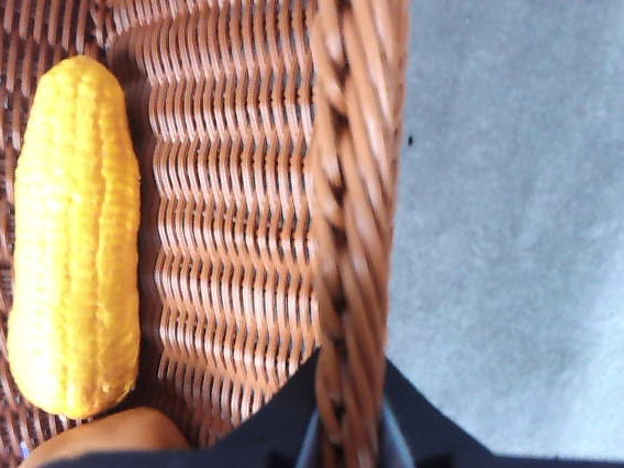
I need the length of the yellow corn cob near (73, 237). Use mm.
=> about 142mm
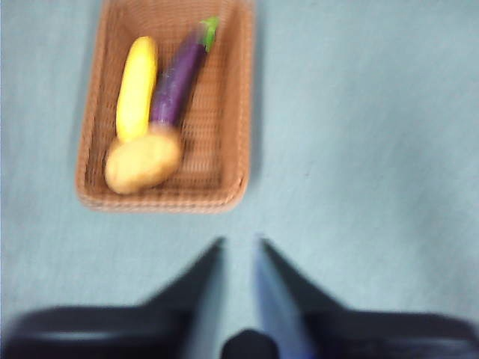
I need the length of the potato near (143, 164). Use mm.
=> about 95mm
